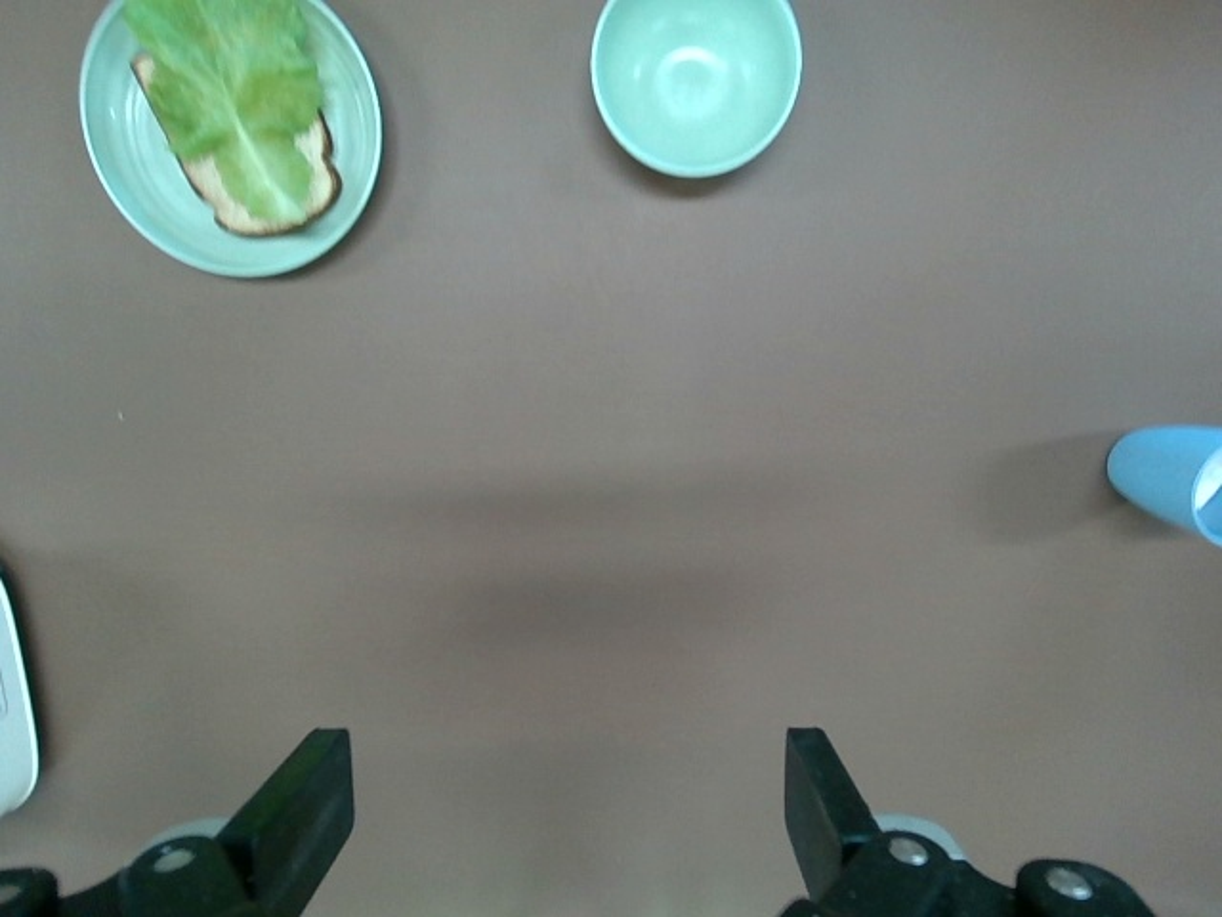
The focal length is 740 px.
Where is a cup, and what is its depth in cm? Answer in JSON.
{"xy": [1165, 469], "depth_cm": 51.9}
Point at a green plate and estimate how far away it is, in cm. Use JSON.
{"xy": [142, 176], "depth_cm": 51.6}
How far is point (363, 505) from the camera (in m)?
0.577
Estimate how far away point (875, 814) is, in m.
0.643
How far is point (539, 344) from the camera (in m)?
0.556
